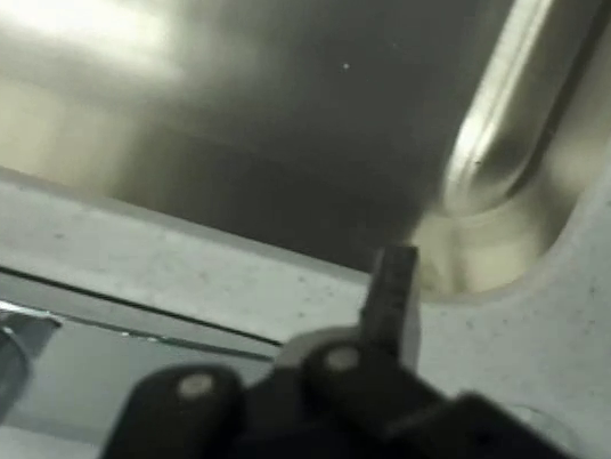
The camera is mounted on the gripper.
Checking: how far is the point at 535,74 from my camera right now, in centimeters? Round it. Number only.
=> 40
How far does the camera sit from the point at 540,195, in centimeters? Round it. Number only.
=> 39
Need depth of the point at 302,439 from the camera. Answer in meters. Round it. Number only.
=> 0.12
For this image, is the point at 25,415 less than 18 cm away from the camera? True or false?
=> False
